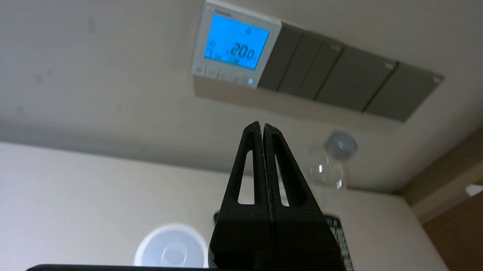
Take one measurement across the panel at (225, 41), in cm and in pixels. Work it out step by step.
Real span ~ 8.7 cm
Edges: (197, 35), (270, 53)
Span in pixels = sqrt((270 - 197)**2 + (53 - 35)**2) = 75 px
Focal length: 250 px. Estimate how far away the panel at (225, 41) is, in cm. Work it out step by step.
Distance from the camera = focal length * real span / span in pixels = 250 * 8.7 / 75 = 29.0 cm
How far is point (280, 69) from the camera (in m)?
0.313
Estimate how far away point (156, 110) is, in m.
0.362
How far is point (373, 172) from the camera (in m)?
0.503
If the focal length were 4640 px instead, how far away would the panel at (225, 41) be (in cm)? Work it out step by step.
Distance from the camera = focal length * real span / span in pixels = 4640 * 8.7 / 75 = 538.2 cm
